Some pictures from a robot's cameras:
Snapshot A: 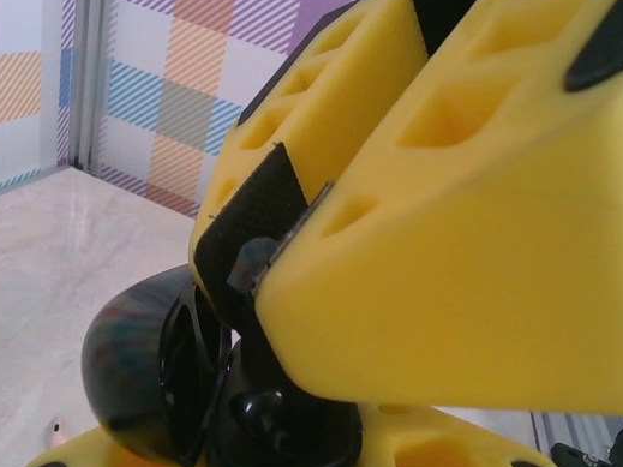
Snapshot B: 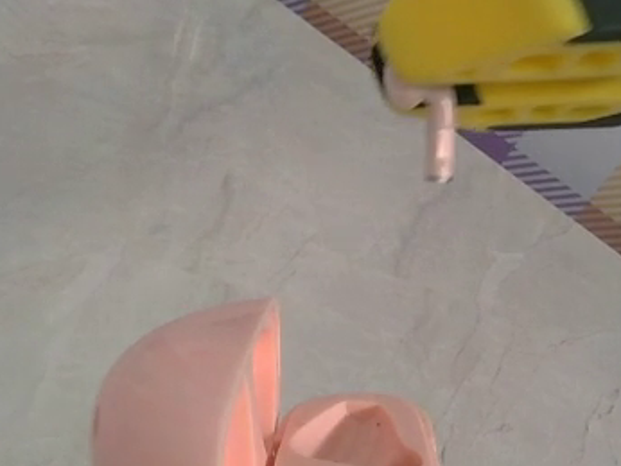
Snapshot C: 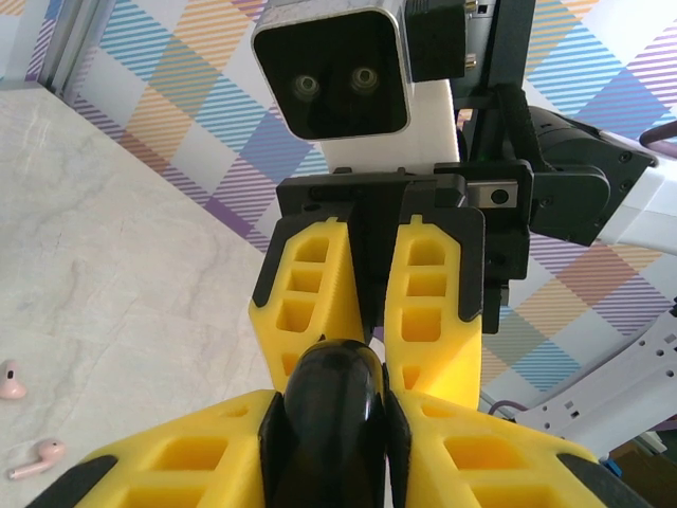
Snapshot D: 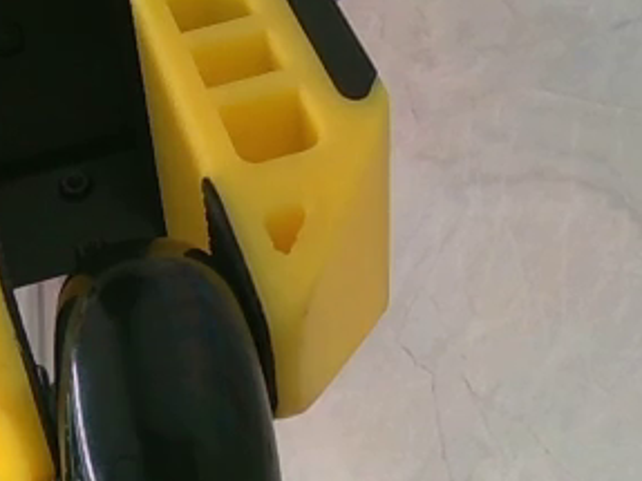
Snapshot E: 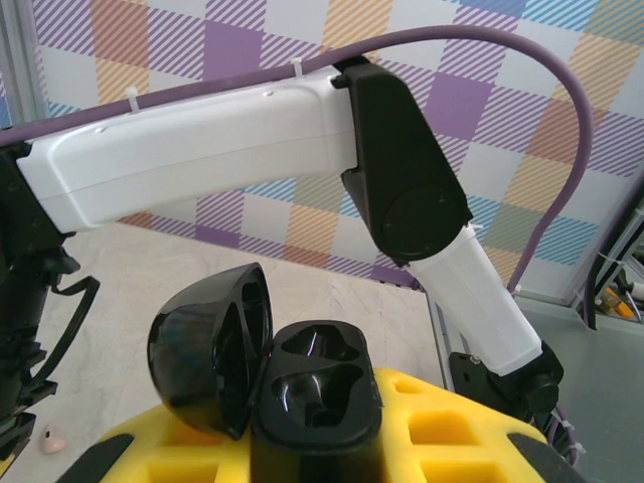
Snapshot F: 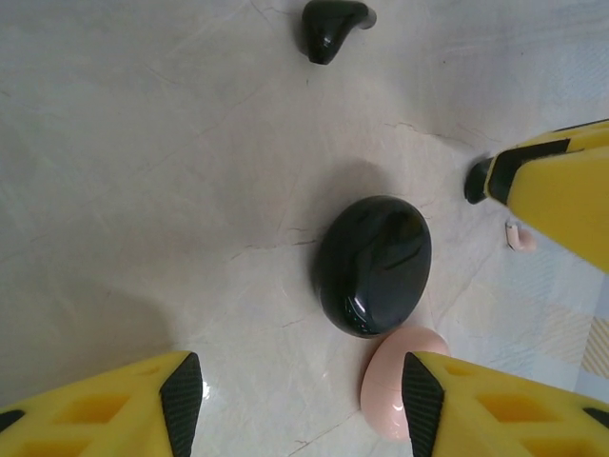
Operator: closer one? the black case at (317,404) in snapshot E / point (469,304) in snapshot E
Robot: black case at (317,404) in snapshot E
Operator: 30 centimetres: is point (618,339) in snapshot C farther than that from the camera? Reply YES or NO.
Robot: YES.
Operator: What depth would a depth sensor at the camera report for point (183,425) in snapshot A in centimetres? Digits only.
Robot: 6
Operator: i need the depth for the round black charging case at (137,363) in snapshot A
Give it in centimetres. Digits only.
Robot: 5
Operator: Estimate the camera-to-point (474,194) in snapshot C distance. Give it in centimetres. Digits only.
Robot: 15
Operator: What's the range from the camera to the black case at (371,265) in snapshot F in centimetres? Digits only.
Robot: 11
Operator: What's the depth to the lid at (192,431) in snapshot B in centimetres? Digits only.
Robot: 6
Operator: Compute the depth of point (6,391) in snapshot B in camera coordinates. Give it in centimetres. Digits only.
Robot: 31
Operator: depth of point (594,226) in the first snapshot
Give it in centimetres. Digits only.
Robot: 4
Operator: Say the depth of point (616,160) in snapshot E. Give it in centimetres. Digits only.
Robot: 62
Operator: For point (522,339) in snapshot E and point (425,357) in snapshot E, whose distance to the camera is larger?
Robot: point (425,357) in snapshot E
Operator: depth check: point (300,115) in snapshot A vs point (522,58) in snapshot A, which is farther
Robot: point (300,115) in snapshot A
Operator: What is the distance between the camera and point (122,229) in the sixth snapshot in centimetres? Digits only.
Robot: 8
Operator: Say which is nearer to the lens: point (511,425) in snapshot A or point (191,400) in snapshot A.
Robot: point (191,400) in snapshot A
